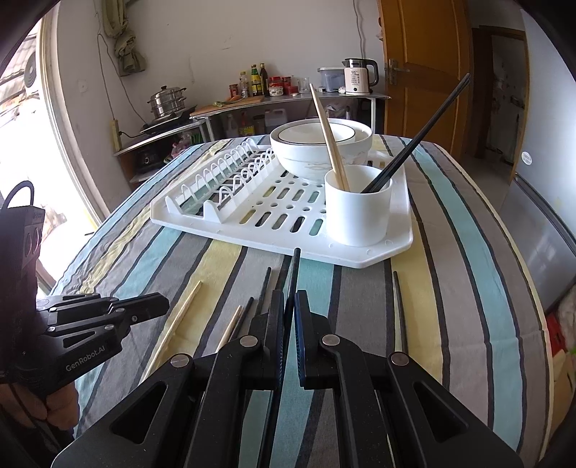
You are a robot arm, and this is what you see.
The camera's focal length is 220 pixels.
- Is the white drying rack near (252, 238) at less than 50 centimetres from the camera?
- Yes.
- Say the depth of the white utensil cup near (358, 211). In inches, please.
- Approximately 7.4 inches.
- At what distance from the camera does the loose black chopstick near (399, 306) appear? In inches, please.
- Approximately 6.8 inches.
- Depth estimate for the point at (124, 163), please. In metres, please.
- Approximately 1.231 metres.
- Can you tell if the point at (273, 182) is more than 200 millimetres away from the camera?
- Yes.
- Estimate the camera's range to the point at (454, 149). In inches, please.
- Approximately 51.2 inches.
